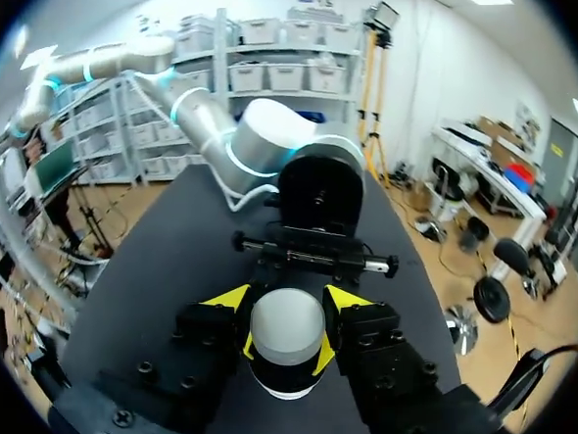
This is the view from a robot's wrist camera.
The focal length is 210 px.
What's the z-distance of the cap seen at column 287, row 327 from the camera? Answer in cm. 8
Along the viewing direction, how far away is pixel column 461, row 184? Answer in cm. 185
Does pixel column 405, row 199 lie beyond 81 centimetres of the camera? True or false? True
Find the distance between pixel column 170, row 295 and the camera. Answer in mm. 300
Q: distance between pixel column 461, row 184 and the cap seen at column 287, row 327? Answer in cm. 280
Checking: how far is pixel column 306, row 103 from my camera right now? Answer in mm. 1871
